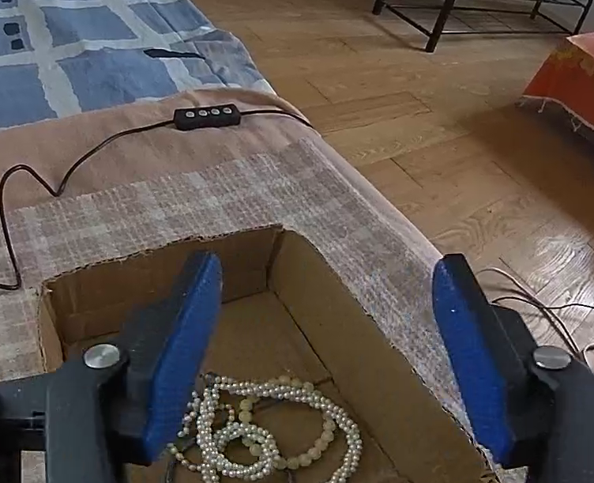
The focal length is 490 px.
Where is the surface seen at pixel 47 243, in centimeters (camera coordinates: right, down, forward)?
(-18.4, 0.9, 32.9)

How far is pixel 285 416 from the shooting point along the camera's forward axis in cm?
28.8

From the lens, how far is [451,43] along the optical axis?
175.6cm

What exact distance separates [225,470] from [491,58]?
75.65 inches

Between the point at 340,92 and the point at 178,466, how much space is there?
1.16 m

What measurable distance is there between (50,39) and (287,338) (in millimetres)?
501

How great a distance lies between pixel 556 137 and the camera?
140.3 cm

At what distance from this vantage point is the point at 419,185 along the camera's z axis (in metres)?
1.06

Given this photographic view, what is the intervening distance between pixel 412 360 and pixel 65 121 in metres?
0.37

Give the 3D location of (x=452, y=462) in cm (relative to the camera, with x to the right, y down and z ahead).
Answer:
(8.3, 12.8, 24.5)

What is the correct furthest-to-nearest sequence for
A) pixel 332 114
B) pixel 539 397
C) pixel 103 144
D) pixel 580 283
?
pixel 332 114, pixel 580 283, pixel 103 144, pixel 539 397

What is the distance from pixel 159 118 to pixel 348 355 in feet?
0.97

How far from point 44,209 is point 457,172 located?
0.99m

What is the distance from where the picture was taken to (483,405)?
0.08 metres

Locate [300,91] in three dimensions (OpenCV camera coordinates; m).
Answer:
(0.008, -0.386, 1.217)

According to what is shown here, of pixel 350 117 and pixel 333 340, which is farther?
pixel 350 117

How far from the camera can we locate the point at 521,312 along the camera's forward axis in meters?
0.85

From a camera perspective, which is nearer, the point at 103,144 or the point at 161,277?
the point at 161,277

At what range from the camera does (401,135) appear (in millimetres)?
1182

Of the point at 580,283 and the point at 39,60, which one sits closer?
the point at 39,60

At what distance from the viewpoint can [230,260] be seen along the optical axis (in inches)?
12.24

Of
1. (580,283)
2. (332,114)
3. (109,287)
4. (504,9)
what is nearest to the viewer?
(109,287)

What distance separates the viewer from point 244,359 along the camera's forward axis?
1.009ft
